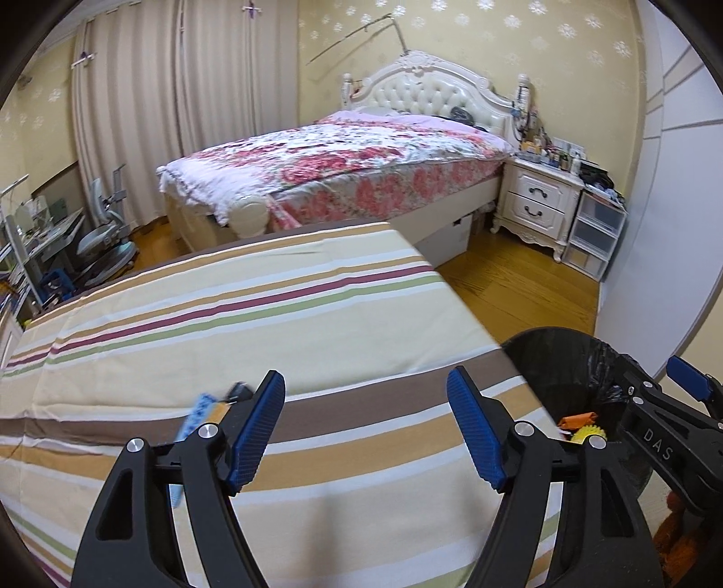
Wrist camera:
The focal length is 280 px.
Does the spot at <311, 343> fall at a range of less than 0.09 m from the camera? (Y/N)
N
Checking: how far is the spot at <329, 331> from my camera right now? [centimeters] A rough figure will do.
23 cm
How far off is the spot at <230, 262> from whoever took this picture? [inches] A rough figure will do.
13 in
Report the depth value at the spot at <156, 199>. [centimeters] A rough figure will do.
201 cm
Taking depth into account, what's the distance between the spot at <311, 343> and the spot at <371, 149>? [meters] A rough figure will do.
0.86 m
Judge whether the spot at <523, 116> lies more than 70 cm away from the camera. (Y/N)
Y
